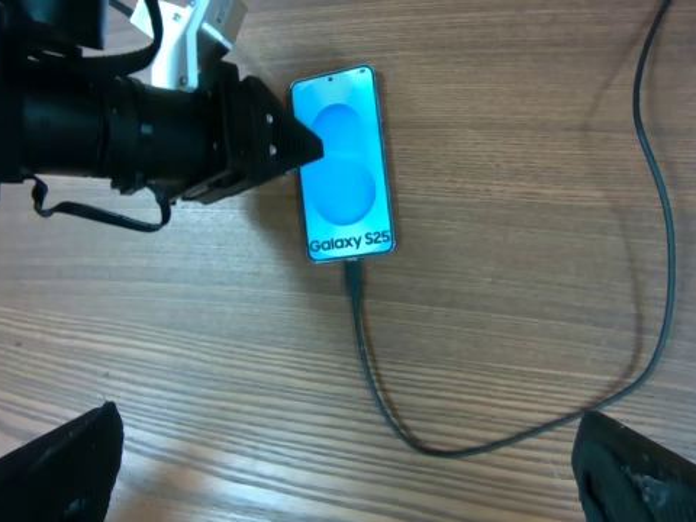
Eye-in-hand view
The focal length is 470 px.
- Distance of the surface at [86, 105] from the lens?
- 23.0 cm
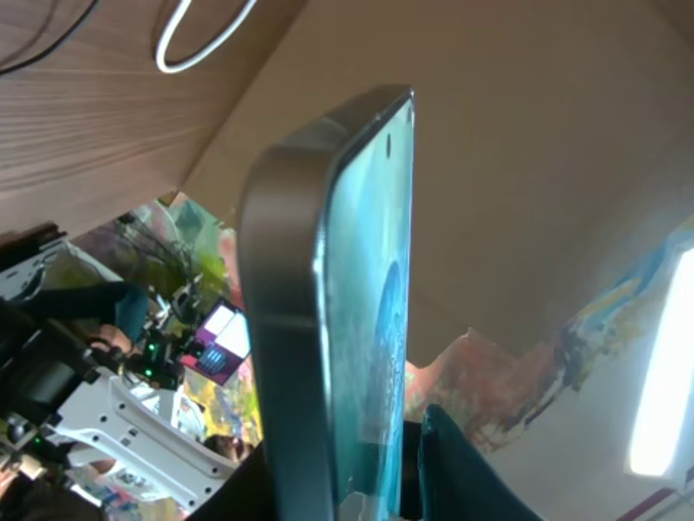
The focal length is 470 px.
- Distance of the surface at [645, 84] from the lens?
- 75.6 cm
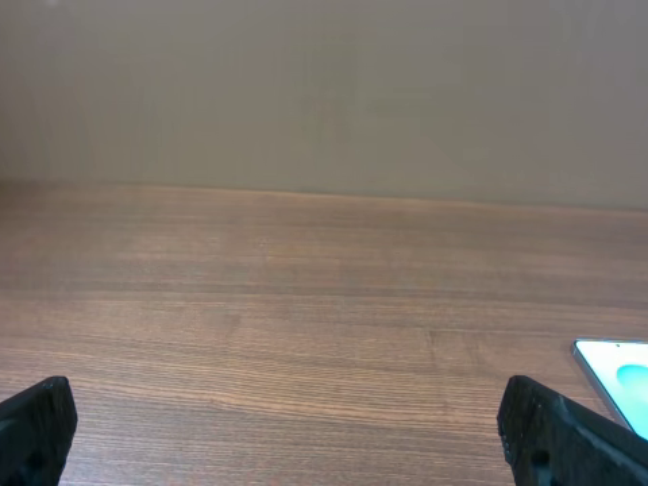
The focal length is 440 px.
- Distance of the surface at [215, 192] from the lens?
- 63.1 cm
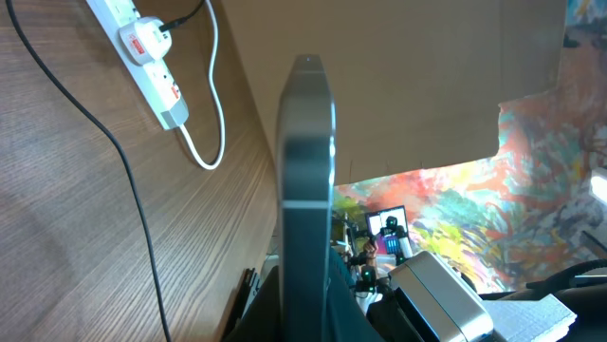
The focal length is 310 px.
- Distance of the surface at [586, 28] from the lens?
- 215.8 cm
